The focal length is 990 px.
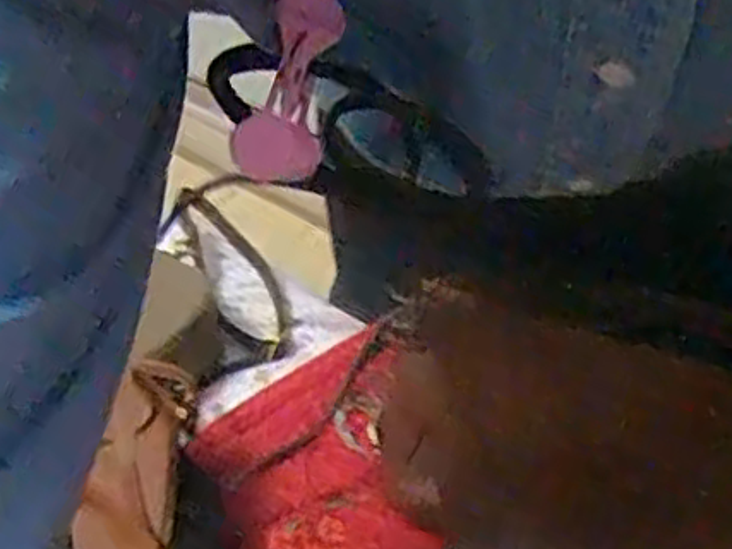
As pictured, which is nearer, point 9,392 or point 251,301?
point 9,392

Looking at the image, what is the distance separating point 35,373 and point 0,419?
20 mm

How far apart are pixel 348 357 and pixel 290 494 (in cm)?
15.7

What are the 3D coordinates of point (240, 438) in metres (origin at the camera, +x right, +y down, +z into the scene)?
(-0.092, 0.120, 0.715)

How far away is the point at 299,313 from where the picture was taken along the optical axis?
86.3 cm

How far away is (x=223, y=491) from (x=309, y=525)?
0.06 m

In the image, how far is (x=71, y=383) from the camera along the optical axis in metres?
0.34

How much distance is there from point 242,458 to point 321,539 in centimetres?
8.6

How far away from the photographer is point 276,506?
2.162ft

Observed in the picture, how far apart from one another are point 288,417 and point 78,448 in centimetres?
39.7

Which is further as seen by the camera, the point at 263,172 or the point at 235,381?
the point at 235,381

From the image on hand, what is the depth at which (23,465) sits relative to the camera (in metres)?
0.34

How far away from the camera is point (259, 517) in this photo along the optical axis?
64.8 cm

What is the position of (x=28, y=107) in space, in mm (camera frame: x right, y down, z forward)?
(-97, -48, 286)

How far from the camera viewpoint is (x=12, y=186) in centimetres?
29.4

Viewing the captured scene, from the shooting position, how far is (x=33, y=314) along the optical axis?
1.033 ft

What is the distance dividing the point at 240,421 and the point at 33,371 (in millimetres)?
404

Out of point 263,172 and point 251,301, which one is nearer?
point 263,172

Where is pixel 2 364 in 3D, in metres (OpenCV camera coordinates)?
(-0.118, 0.029, 0.318)

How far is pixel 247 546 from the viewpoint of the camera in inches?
24.78

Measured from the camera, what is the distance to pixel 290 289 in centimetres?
88.2
